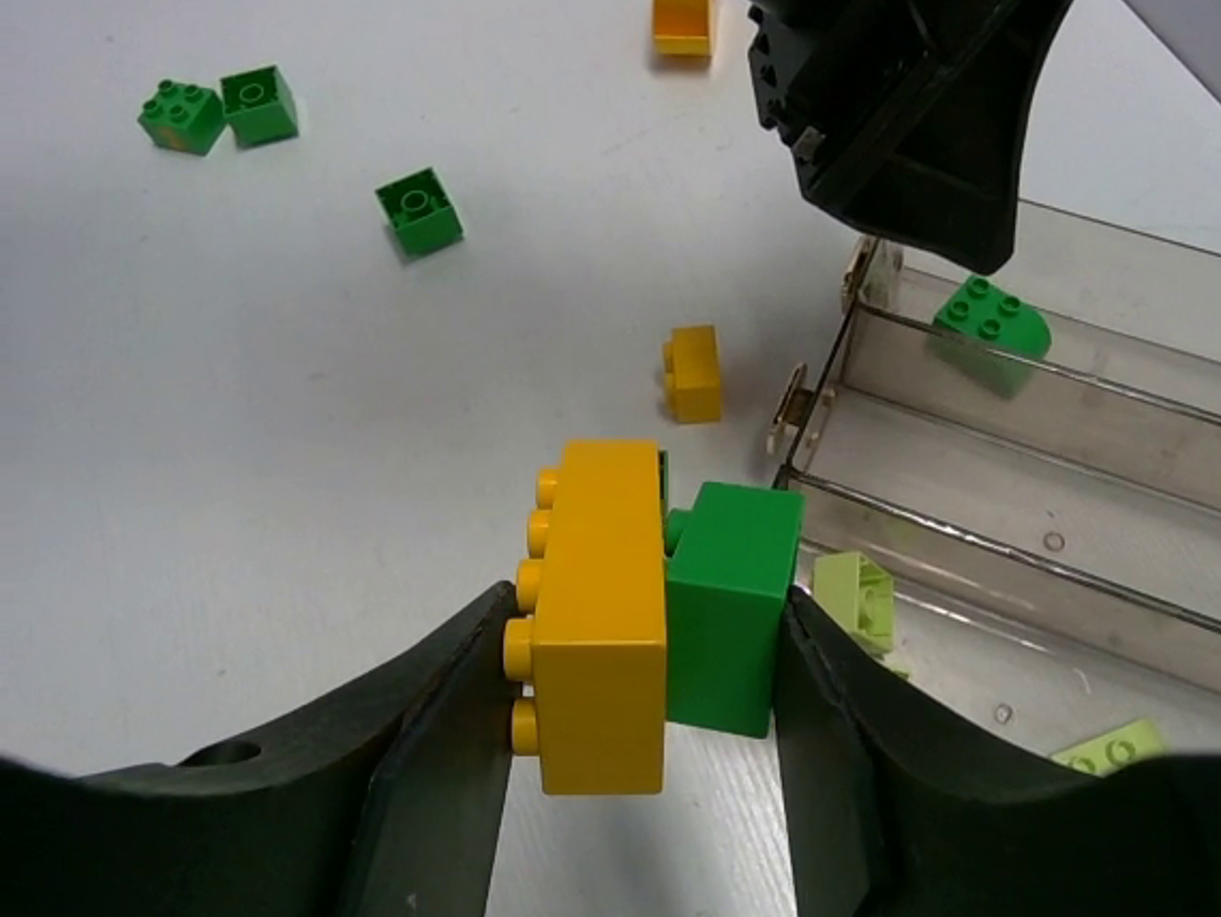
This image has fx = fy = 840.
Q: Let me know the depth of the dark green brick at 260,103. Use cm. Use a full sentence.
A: The depth of the dark green brick at 260,103 is 45.5 cm.
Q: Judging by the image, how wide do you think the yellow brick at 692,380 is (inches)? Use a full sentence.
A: The yellow brick at 692,380 measures 0.9 in across.
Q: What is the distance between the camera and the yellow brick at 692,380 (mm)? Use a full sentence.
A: From the viewpoint of this photo, the yellow brick at 692,380 is 358 mm away.
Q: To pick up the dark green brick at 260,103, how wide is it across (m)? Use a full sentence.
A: The dark green brick at 260,103 measures 0.036 m across.
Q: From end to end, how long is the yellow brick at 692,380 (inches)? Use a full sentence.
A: The object referred to as the yellow brick at 692,380 is roughly 1.7 in long.
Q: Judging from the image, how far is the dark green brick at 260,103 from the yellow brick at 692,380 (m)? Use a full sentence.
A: In the real scene, the dark green brick at 260,103 and the yellow brick at 692,380 are separated by 0.306 m, point to point.
